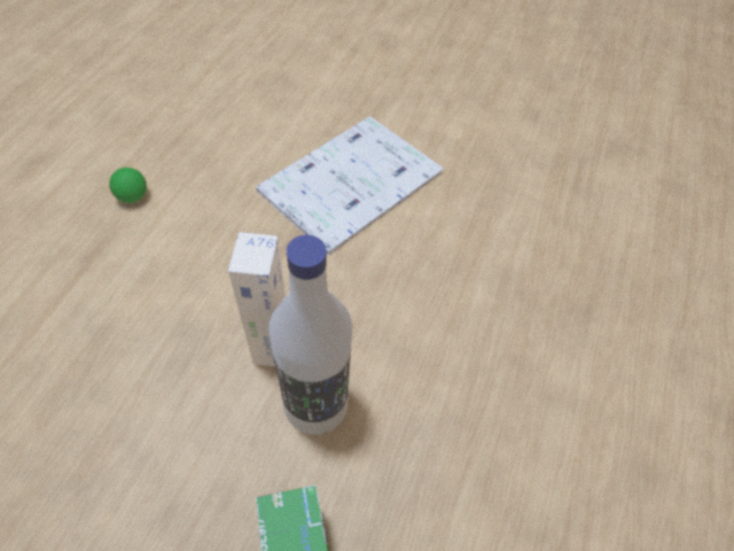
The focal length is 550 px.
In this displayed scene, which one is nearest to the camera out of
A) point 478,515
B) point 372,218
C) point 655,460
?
point 478,515

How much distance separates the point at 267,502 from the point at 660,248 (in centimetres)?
65.0

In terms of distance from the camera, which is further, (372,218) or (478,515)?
(372,218)

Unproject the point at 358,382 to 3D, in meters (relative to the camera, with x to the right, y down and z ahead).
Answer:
(-0.011, 0.130, 0.668)

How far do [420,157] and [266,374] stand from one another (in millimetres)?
429

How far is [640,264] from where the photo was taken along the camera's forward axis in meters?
0.795

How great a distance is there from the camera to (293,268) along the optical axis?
15.77 inches

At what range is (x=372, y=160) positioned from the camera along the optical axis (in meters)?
0.871

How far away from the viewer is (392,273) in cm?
76.2

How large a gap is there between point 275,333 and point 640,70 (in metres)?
0.935

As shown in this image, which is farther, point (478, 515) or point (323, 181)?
point (323, 181)

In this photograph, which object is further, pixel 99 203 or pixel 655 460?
pixel 99 203

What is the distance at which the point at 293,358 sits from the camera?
475 millimetres

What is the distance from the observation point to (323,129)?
923 mm

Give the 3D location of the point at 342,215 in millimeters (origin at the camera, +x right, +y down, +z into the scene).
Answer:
(-37, -88, 803)

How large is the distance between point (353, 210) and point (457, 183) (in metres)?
0.177

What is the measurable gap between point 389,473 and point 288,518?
15.3 centimetres

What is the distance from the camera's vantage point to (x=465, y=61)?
104.9 centimetres

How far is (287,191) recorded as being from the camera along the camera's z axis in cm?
82.5

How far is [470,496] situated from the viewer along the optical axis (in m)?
0.601

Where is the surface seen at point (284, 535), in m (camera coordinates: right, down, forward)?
(-0.073, 0.229, 0.481)

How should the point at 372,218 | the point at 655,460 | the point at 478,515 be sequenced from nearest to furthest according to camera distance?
the point at 478,515 < the point at 655,460 < the point at 372,218

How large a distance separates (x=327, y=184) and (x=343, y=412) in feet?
1.199
